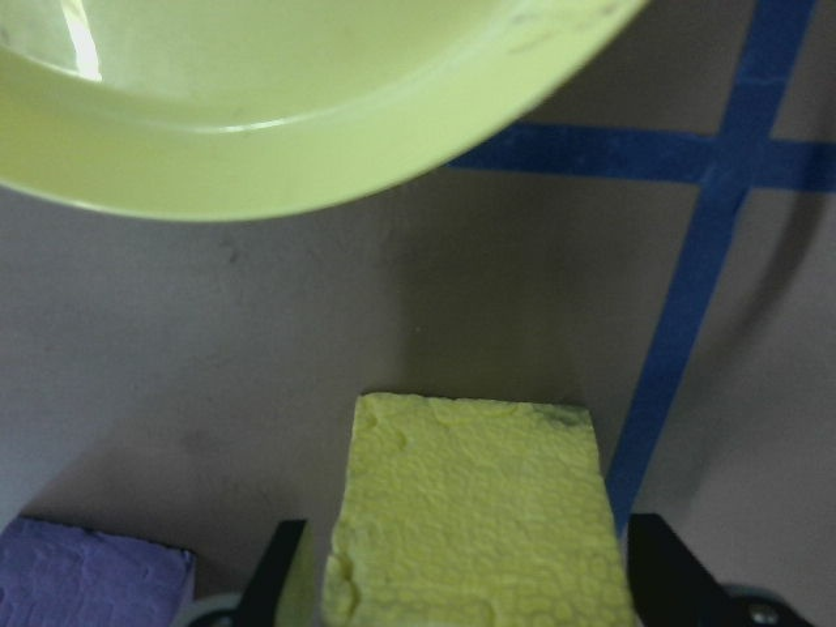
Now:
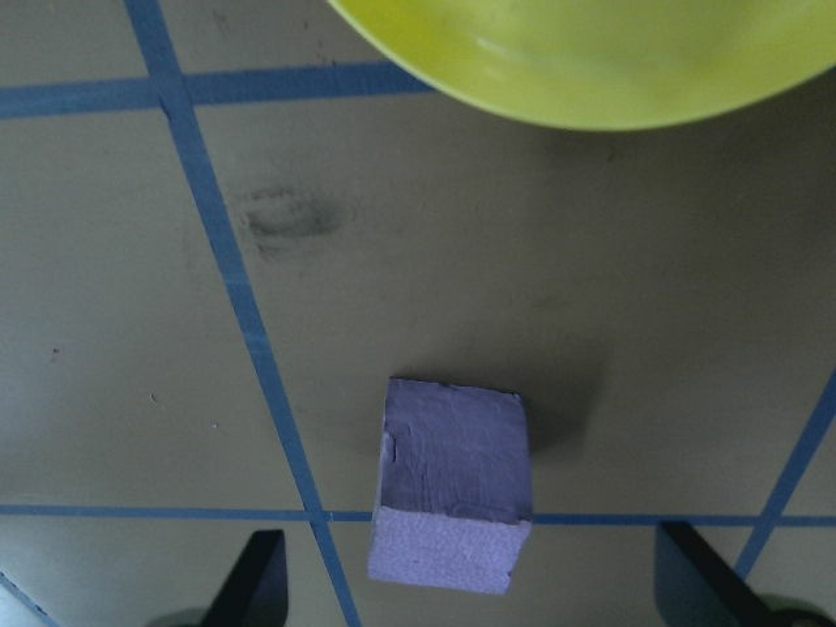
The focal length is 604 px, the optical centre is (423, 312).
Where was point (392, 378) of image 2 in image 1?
[19, 516]
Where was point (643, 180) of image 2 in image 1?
[284, 293]
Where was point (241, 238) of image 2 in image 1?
out of view
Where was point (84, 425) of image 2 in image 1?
out of view
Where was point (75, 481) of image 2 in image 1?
out of view
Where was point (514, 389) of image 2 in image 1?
[185, 545]
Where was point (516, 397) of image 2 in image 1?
[185, 556]
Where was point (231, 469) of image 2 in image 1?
out of view
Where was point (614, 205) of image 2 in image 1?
[255, 322]
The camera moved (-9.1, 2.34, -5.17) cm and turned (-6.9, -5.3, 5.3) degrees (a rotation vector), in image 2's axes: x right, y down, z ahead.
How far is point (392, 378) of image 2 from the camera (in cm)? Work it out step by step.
In image 1: (19, 516)
Lens distortion: small
With the camera's turn undone = (19, 516) rotated by (6.9, 5.3, -5.3) degrees = (122, 460)
Parallax in x = 122 − 392 = -270 px
Pixels from centre = 122 − 423 = -301 px
Depth = (focal length × move right − pixels from centre × move ahead) / parallax = (604 × (-9.1) − (-301) × (-5.17)) / (-270) = (-5496.4 − 1556.17) / (-270) = -7052.57 / (-270) = 26.1 cm
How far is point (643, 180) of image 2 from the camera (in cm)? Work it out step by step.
In image 1: (284, 293)
Lens distortion: small
With the camera's turn undone = (284, 293) rotated by (6.9, 5.3, -5.3) degrees = (336, 231)
Parallax in x = 336 − 643 = -307 px
Pixels from centre = 336 − 423 = -87 px
Depth = (focal length × move right − pixels from centre × move ahead) / parallax = (604 × (-9.1) − (-87) × (-5.17)) / (-307) = (-5496.4 − 449.79) / (-307) = -5946.19 / (-307) = 19.4 cm
